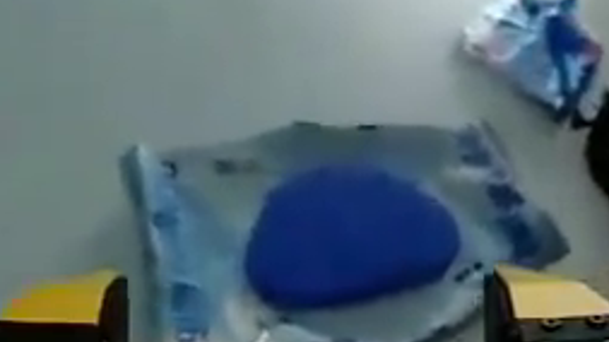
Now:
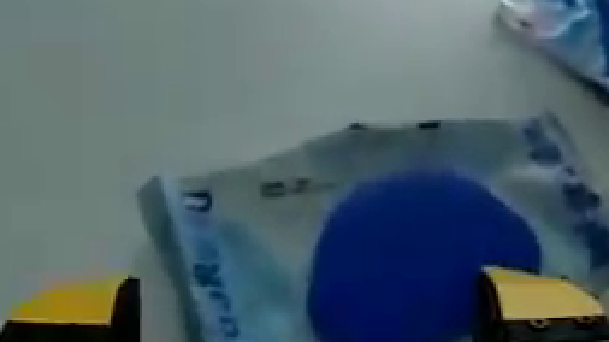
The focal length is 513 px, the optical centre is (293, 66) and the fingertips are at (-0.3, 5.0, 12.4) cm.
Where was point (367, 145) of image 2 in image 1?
[309, 140]
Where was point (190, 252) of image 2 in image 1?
[153, 203]
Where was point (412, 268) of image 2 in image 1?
[337, 239]
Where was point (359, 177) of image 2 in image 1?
[299, 165]
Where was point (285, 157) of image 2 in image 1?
[240, 144]
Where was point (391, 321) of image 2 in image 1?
[318, 282]
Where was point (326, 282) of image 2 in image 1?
[263, 245]
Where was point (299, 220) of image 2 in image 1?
[246, 194]
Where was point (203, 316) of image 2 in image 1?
[157, 253]
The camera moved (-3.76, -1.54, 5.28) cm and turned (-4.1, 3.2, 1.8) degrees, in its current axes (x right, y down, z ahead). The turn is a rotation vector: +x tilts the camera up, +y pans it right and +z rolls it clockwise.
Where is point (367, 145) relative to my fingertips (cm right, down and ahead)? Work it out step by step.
In image 1: (309, 140)
Lens distortion: small
Without the rotation = (309, 140) rotated by (4.1, -3.2, -1.8) degrees = (282, 103)
Shift in x = 282 - 367 = -85 px
Pixels from centre = 282 - 293 = -11 px
Depth = (focal length · move right - pixels from centre · move ahead) / shift = (513 · (-3.76) - (-11) · 5.28) / (-85) = (-1928.88 - (-58.08)) / (-85) = -1870.8 / (-85) = 22.0 cm
Right of the camera = (x - centre x) · depth / focal length = (367 - 293) · 22.0 / 513 = 3.2 cm
Down from the camera = (y - centre y) · depth / focal length = (145 - 66) · 22.0 / 513 = 3.4 cm
Offset = (right, down, depth) - fingertips = (3.2, 3.4, 22.0) - (-0.3, 5.0, 12.4) = (3.5, -1.6, 9.6) cm
Between the fingers? no
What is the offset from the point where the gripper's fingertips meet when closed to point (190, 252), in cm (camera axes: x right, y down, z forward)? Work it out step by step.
In image 1: (153, 203)
Lens distortion: large, but it has little effect on this depth
Without the rotation = (153, 203) rotated by (4.1, -3.2, -1.8) degrees = (128, 171)
Shift in y = 171 - 252 = -81 px
Pixels from centre = 171 - 66 = 105 px
Depth = (focal length · move down - pixels from centre · move ahead) / shift = (513 · (-1.54) - 105 · 5.28) / (-81) = (-790.02 - 554.4) / (-81) = -1344.42 / (-81) = 16.6 cm
Right of the camera ≈ -3.6 cm
Down from the camera ≈ 6.4 cm
Offset = (right, down, depth) - fingertips = (-3.6, 6.4, 16.6) - (-0.3, 5.0, 12.4) = (-3.3, 1.4, 4.2) cm
Between the fingers? no
